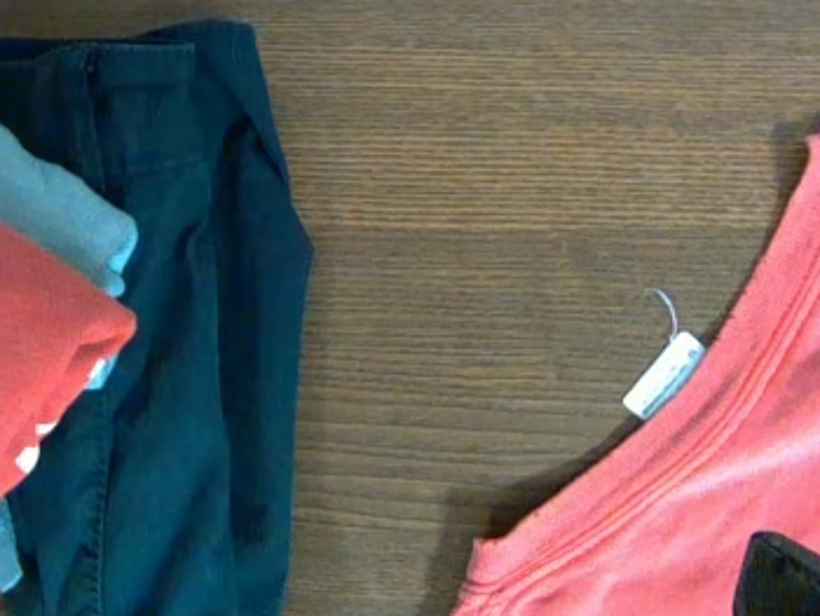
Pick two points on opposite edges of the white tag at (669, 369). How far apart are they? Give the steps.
Real size ~ 3.3 cm
Opposite edges: (634, 416), (694, 338)
Size in the image = sqrt((694 - 634)**2 + (416 - 338)**2) = 98 px
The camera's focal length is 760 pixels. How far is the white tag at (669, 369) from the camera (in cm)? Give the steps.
Depth = focal length * real size / size in the image = 760 * 3.3 / 98 = 25.6 cm
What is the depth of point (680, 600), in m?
0.25
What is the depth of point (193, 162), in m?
0.24
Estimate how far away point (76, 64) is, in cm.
22.1
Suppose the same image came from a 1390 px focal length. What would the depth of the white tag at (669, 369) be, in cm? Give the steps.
Depth = focal length * real size / size in the image = 1390 * 3.3 / 98 = 46.8 cm
